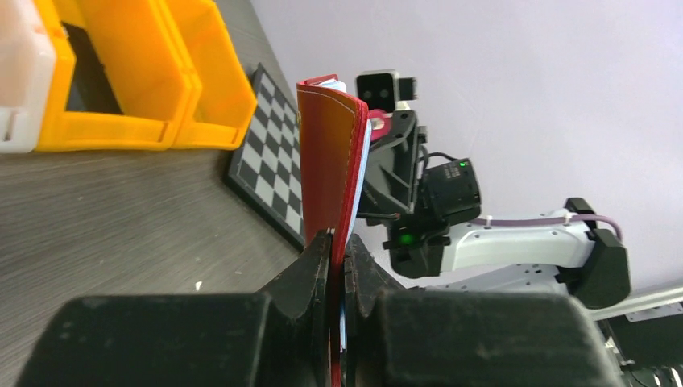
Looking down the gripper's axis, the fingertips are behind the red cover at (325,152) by 0.6 inches.
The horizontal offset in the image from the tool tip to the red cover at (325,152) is 0.1 inches to the left.
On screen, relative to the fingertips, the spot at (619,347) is lower.
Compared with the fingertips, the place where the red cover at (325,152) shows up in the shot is higher.
